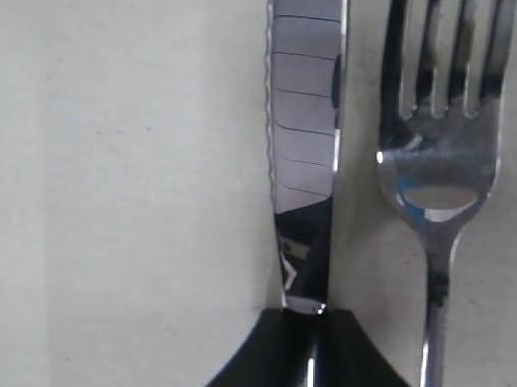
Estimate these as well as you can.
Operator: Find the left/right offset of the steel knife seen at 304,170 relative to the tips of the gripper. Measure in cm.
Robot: right: 0.1 centimeters
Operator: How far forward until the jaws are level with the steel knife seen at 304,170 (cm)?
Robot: 0.7 centimeters
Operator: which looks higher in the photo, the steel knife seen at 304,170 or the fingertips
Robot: the steel knife seen at 304,170
